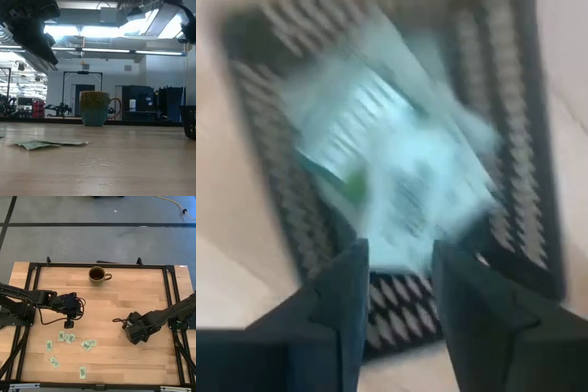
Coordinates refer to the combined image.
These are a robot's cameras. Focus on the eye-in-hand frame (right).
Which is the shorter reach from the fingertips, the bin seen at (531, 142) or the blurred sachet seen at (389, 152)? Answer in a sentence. The answer is the blurred sachet.
